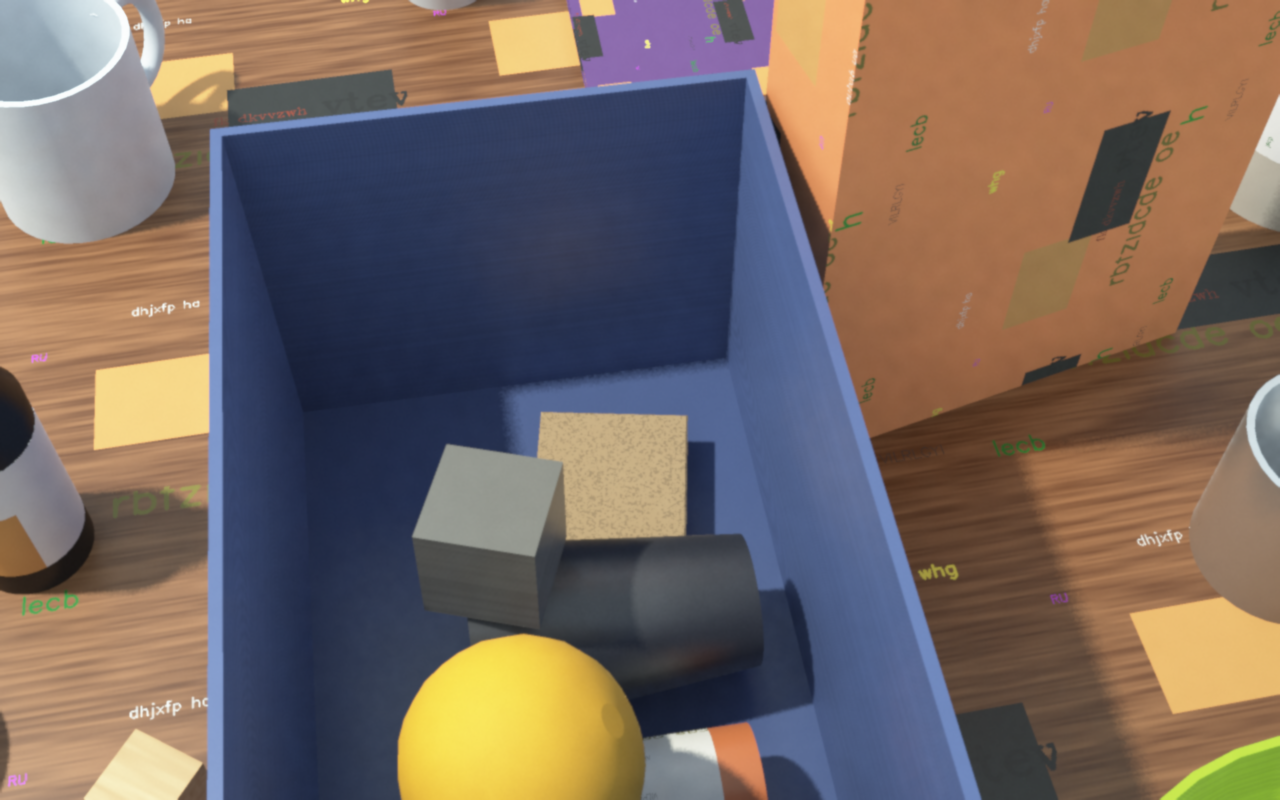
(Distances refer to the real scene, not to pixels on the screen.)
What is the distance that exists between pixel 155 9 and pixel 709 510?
0.38 meters

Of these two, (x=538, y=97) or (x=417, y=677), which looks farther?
(x=417, y=677)

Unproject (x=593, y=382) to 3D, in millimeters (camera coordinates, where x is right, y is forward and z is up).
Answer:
(-21, 697, 8)

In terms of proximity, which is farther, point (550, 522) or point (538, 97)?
point (538, 97)

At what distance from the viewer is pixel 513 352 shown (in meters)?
0.68

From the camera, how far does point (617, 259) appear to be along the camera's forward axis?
0.64 meters

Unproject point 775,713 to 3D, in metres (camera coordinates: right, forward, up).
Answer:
(0.053, 0.600, -0.122)

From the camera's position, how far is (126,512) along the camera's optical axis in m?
0.66

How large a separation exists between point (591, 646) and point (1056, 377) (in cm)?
27.4

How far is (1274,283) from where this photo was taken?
0.74m

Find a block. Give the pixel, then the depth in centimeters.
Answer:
(491, 536), 51.4 centimeters

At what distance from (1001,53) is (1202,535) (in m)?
0.24

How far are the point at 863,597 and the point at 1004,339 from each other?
21.0 centimetres

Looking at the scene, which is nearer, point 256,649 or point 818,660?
point 256,649

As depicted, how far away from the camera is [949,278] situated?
23.96 inches

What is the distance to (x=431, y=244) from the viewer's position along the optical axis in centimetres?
61.5

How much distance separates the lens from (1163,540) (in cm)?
65.1

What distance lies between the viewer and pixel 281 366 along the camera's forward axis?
2.080 feet
